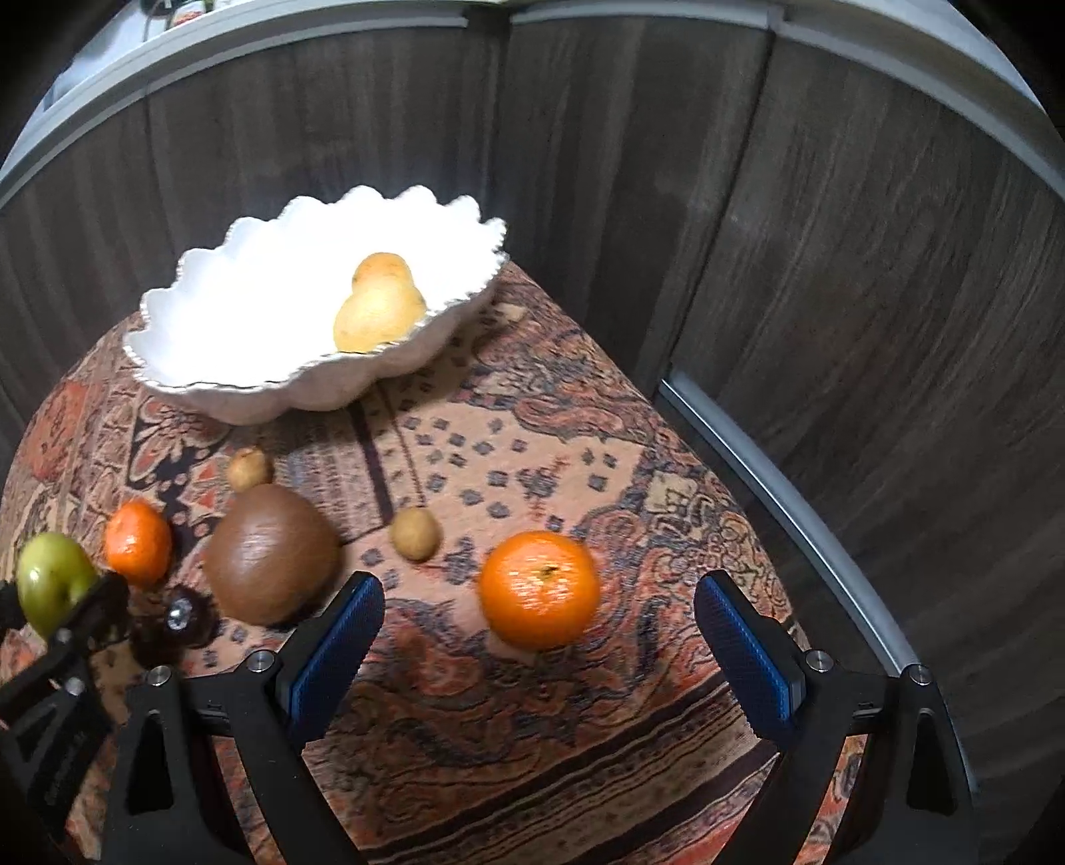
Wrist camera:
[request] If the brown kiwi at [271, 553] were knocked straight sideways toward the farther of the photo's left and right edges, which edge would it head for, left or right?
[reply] right
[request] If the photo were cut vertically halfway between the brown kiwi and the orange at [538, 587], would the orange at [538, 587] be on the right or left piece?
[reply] right
